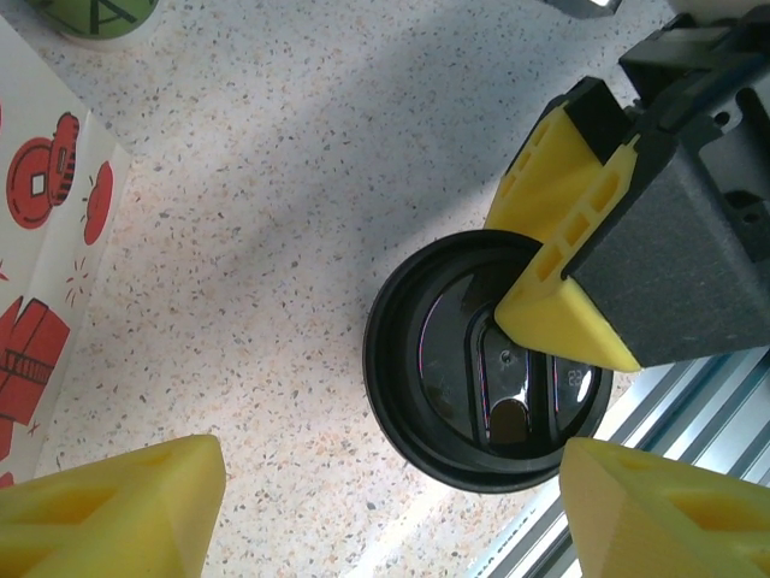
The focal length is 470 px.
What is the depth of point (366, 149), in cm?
27.5
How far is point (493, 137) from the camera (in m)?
0.289
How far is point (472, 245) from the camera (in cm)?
15.8
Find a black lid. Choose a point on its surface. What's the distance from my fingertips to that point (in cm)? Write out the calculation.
Where the fingertips would meet: at (391, 460), depth ≈ 9.3 cm
Black lid: at (483, 410), depth ≈ 14.3 cm
Ahead = object depth - fingertip depth = 14.3 - 9.3 = 5.0 cm
Right of the fingertips ≈ 2.9 cm
Down from the fingertips ≈ 0.3 cm
Straight-line distance = √(ahead² + right² + down²) = √(5.0² + 2.9² + 0.3²) = 5.8 cm
